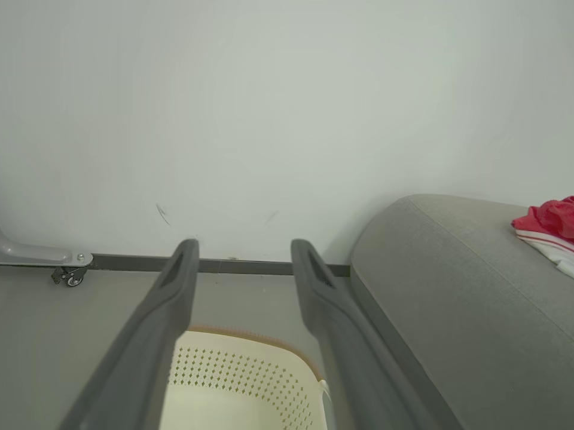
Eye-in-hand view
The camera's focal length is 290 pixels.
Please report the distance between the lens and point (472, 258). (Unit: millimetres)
523mm
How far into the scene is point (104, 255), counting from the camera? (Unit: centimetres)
61.5cm
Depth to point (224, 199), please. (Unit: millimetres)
628mm
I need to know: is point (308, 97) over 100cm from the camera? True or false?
false
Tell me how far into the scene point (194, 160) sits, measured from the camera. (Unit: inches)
22.0in
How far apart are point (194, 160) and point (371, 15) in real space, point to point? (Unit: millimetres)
401mm
